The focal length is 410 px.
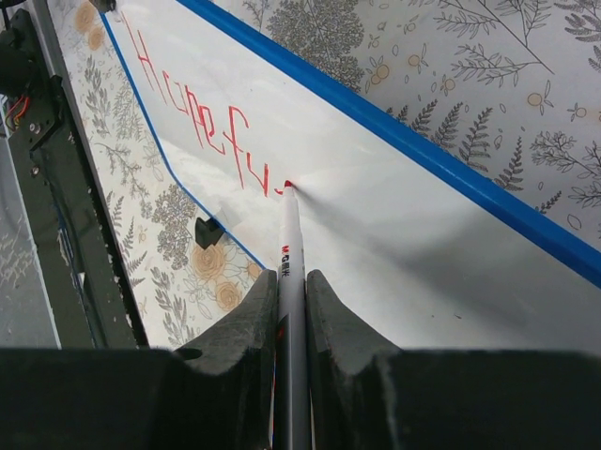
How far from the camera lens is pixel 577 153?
254mm

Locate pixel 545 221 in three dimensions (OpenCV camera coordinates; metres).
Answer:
(0.061, -0.001, 0.101)

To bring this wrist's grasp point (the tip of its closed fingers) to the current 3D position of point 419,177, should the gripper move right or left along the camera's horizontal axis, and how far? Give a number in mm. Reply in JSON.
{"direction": "right", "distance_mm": 38}

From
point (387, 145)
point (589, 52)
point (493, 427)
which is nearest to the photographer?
point (493, 427)

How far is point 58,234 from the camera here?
1.605 ft

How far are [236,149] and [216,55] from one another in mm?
57

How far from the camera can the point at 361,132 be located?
0.418ft

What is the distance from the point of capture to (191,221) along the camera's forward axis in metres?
0.40

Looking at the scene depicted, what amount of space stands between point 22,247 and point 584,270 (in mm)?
612

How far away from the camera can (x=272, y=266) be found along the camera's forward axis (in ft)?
1.02

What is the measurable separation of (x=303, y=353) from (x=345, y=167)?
0.07m

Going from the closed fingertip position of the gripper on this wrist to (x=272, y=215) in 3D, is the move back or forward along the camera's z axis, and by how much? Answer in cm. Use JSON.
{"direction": "forward", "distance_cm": 9.6}

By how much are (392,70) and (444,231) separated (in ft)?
0.73

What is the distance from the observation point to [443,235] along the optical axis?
5.10 inches

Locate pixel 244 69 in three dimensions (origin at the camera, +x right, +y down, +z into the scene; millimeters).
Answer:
(-22, -61, 159)

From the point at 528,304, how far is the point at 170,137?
10.30 inches

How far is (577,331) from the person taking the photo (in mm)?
110

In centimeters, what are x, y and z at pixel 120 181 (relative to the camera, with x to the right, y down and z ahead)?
(-20.0, -4.8, 44.7)

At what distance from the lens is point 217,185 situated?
288mm

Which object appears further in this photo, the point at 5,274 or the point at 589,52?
the point at 5,274

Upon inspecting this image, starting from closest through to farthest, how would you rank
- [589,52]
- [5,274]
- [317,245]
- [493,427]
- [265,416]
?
[493,427], [265,416], [317,245], [589,52], [5,274]

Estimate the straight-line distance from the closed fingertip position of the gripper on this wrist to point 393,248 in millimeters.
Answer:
42

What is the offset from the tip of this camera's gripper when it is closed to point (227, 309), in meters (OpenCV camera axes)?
(-0.064, 0.058, 0.220)

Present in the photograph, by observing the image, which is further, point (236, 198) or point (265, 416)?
point (236, 198)

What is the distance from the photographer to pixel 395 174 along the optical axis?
0.421 feet

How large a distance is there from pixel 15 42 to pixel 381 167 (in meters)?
0.63
